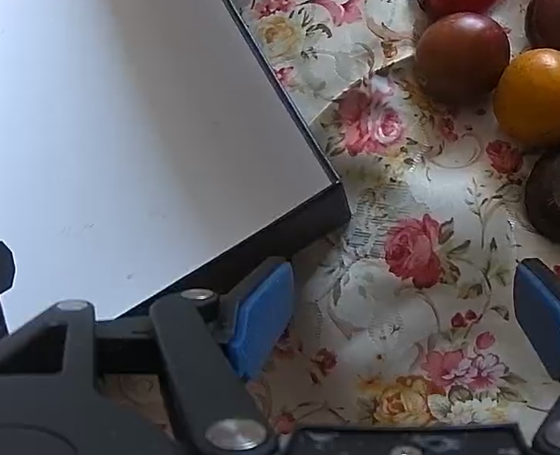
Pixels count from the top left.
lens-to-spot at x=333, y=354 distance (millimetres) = 210
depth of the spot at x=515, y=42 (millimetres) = 222
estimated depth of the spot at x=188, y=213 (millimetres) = 236
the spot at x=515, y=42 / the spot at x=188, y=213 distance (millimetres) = 156
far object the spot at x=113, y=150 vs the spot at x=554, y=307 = spot at x=113, y=150
